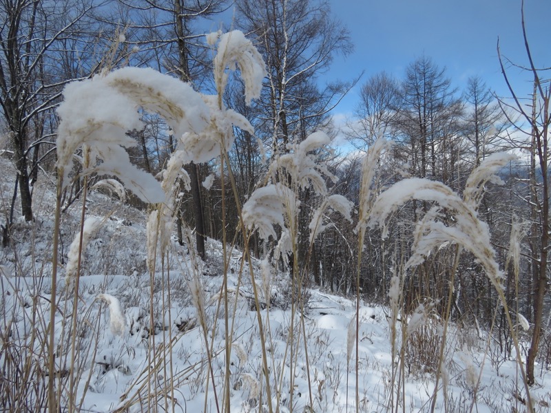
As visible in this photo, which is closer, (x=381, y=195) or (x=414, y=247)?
(x=381, y=195)

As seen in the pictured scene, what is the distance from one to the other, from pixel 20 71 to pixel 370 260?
13.2m

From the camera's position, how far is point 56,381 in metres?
2.13

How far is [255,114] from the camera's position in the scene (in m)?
10.3

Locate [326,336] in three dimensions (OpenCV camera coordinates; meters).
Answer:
(0.69, 1.74, 4.14)

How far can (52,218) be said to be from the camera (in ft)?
30.8

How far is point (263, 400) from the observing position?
2.40m

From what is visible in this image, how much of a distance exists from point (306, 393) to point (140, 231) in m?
9.08

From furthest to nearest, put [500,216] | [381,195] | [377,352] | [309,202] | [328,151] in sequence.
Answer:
[500,216], [309,202], [377,352], [328,151], [381,195]

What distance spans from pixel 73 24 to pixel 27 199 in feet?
13.5

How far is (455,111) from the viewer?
41.8 feet

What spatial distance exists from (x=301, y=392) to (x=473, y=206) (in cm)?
228

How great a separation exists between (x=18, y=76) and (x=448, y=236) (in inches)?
342

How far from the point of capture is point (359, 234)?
37.8 inches

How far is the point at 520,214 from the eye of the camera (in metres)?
7.35

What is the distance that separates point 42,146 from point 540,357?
47.2 feet

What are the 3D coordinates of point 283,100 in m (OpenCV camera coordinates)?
(0.23, -3.06, 8.96)

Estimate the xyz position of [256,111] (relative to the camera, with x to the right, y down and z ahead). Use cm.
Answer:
(-62, -310, 1013)

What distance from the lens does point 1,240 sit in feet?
21.4

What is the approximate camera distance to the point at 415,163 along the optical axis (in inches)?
484

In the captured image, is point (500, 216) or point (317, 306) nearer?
point (317, 306)

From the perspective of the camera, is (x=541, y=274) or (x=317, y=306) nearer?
(x=541, y=274)

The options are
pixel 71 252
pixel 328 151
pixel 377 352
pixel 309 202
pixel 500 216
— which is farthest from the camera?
pixel 500 216
